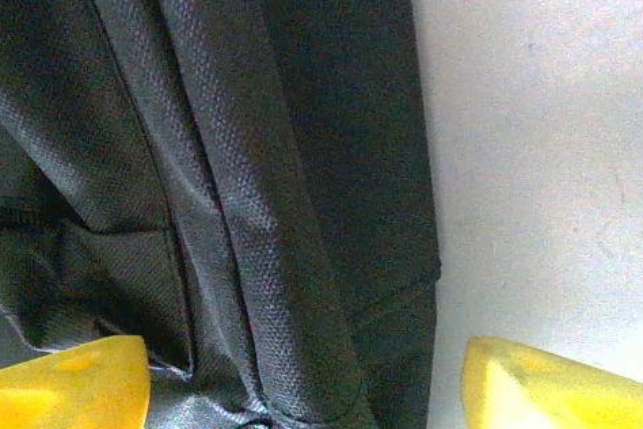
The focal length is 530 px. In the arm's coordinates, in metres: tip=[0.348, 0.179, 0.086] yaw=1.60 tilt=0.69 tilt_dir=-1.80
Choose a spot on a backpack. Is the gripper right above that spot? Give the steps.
Backpack: at (274, 254)
Going straight down, the gripper lands at: (308, 361)
Error right in the image ≈ -0.005 m
Error up in the image ≈ 0.020 m
Image right, in the arm's axes = (cos(yaw), sin(yaw)) = (cos(1.60), sin(1.60)) = (-0.029, 1.000)
Image up, in the arm's axes = (-sin(yaw), cos(yaw)) = (-1.000, -0.029)
Move = error right × image right + error up × image up = -0.005 × (-0.029, 1.000) + 0.020 × (-1.000, -0.029) = (-0.020, -0.006) m
Target = tip + move = (0.348, 0.179) + (-0.020, -0.006) = (0.328, 0.173) m
Distance to move = √((-0.020)² + (-0.006)²) = 0.021 m
Lined up (within 0.02 m)? 0.021 ≥ 0.02, so no
